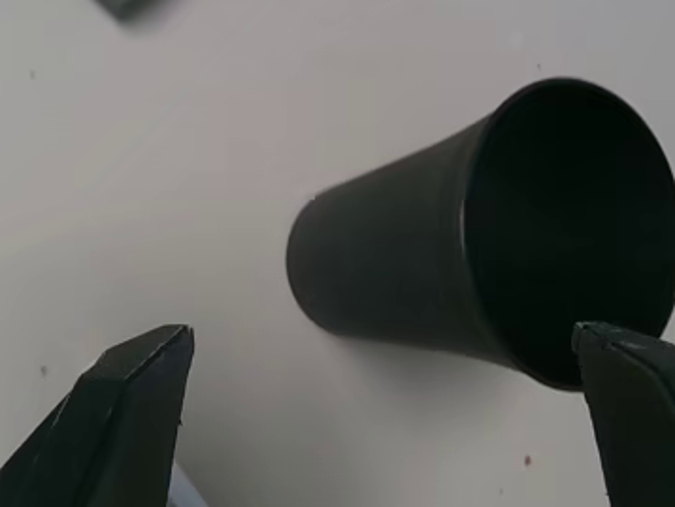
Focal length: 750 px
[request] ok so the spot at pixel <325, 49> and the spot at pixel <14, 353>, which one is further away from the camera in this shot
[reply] the spot at pixel <325, 49>
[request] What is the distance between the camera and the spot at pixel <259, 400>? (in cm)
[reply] 27 centimetres
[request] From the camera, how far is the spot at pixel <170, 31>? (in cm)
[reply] 26 centimetres
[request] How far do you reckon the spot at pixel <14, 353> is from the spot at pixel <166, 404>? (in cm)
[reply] 14 centimetres
